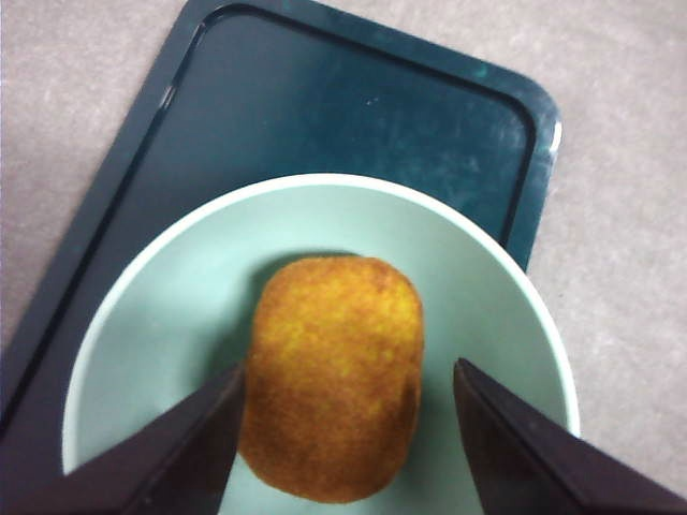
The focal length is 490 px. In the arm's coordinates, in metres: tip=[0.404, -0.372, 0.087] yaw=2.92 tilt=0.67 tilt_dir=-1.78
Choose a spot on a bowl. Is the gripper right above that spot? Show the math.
Bowl: at (170, 324)
Spot straight below the gripper: (355, 377)
Offset right in the image ≈ -0.055 m
Offset up in the image ≈ 0.017 m
Image right, in the arm's axes = (cos(yaw), sin(yaw)) = (cos(2.92), sin(2.92)) = (-0.976, 0.220)
Image up, in the arm's axes = (-sin(yaw), cos(yaw)) = (-0.220, -0.976)
Move = offset right × image right + offset up × image up = -0.055 × (-0.976, 0.220) + 0.017 × (-0.220, -0.976) = (0.050, -0.029) m
Target = tip + move = (0.404, -0.372) + (0.050, -0.029) = (0.454, -0.401) m
Distance to move = √(0.050² + (-0.029)²) = 0.058 m
Lined up (within 0.02 m)? 0.058 ≥ 0.02, so no
